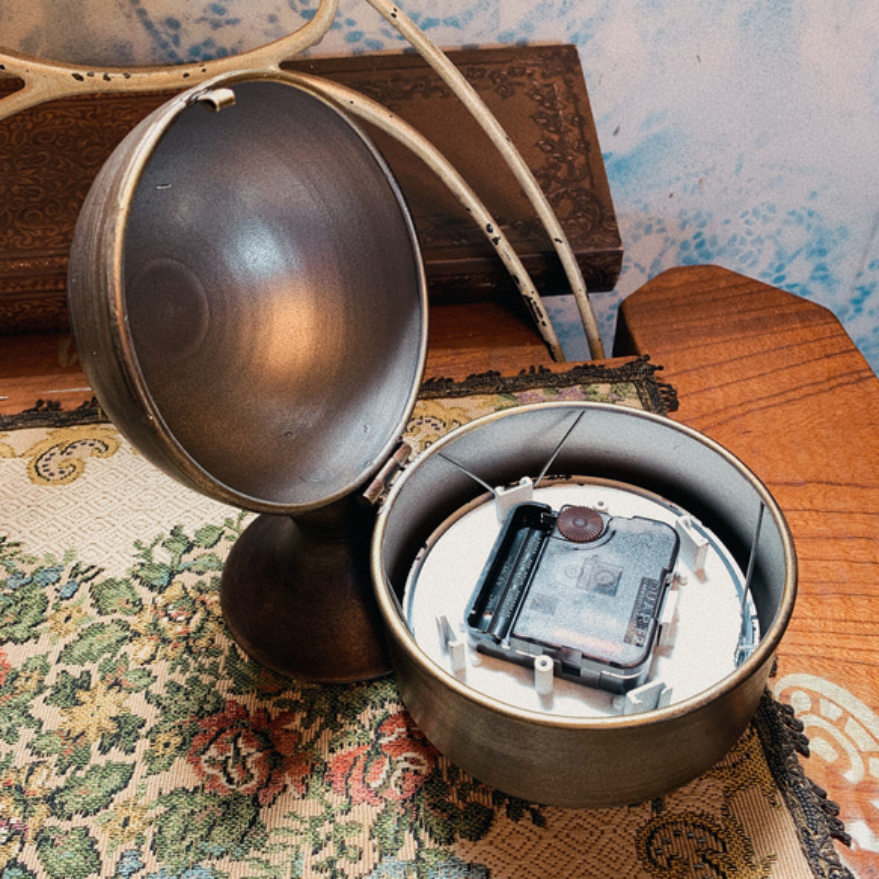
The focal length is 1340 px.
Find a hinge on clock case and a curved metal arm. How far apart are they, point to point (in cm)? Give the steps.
Hinge on clock case: at (388, 475), depth: about 44.2 cm
Curved metal arm: at (448, 180), depth: about 52.1 cm
Difference across the image: about 11.4 cm
Depth difference = 52.1 - 44.2 = 7.9 cm
Distance = sqrt(difference across the image^2 + depth difference^2) = sqrt(11.4^2 + 7.9^2) = 13.9 cm
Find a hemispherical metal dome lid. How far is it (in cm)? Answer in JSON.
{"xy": [251, 296], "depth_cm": 43.3}
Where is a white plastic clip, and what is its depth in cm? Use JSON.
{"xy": [692, 545], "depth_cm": 43.1}
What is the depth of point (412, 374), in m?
0.451
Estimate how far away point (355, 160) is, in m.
0.432
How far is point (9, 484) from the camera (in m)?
0.531
